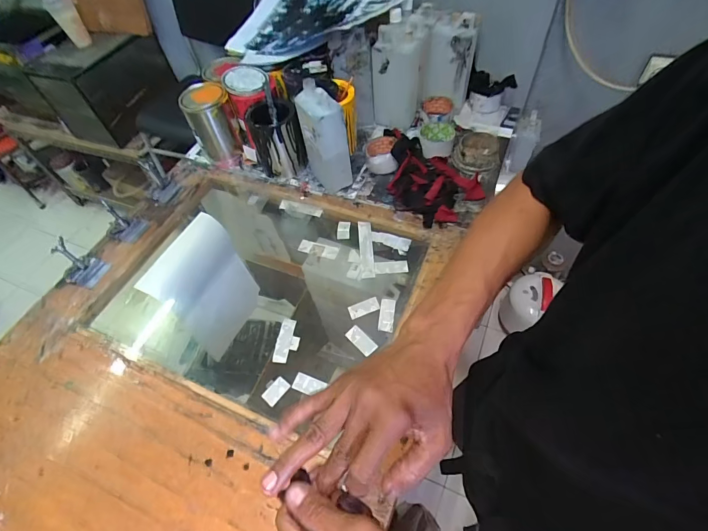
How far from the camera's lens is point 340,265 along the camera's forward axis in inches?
31.61

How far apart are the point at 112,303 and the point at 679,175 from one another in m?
0.865

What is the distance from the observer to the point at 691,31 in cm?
78.8

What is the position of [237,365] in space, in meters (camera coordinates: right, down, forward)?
(-0.391, 0.337, 1.239)

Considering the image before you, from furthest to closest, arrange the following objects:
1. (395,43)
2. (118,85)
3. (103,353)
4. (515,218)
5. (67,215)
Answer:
(67,215), (118,85), (395,43), (103,353), (515,218)

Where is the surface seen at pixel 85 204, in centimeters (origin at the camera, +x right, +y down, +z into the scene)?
(-133.4, -30.4, 183.7)

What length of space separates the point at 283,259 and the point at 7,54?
1203mm

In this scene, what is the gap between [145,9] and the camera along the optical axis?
1.208 meters

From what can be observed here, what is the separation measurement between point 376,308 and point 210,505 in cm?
37.5

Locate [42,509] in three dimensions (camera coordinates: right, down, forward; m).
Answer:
(-0.430, 0.336, 0.509)

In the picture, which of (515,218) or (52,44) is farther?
(52,44)

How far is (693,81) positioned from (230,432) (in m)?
0.652

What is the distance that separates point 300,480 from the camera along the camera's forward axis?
297 mm

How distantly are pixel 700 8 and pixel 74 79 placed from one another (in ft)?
5.300

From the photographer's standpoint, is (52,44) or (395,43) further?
(52,44)

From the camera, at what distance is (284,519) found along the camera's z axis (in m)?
0.288

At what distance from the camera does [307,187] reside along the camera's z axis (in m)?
0.835

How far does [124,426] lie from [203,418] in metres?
0.120

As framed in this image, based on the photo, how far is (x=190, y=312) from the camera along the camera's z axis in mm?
837

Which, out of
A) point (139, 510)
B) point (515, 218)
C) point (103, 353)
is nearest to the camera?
point (515, 218)

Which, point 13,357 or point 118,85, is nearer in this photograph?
point 13,357

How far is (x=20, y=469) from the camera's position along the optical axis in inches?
21.33

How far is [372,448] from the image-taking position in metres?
0.265
